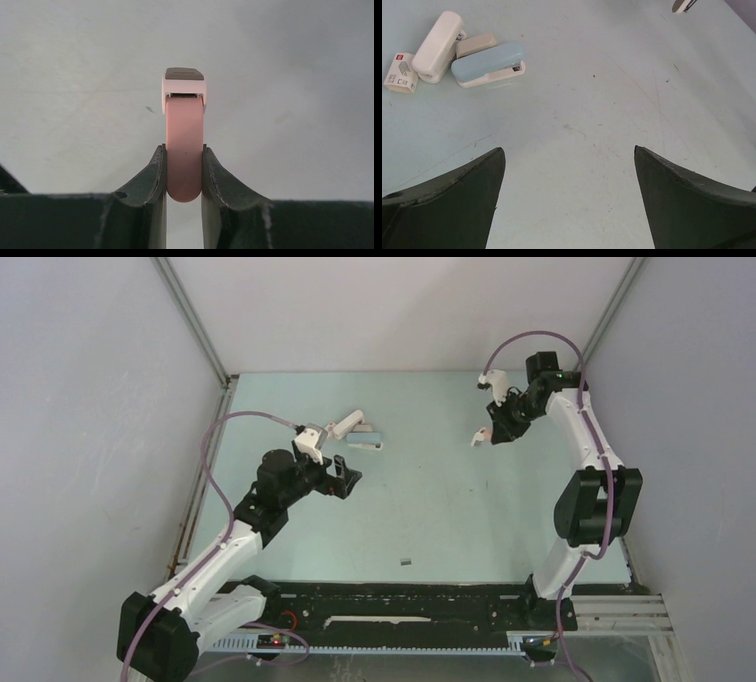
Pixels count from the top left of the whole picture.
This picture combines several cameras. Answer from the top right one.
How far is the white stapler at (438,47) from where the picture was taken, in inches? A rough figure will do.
About 12 in from the camera.
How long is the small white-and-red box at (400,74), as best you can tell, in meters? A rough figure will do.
Looks like 0.06 m.
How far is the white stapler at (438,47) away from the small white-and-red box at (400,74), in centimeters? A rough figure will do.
Looks like 6 cm.
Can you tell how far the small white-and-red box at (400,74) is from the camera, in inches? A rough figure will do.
I'd say 12 in.
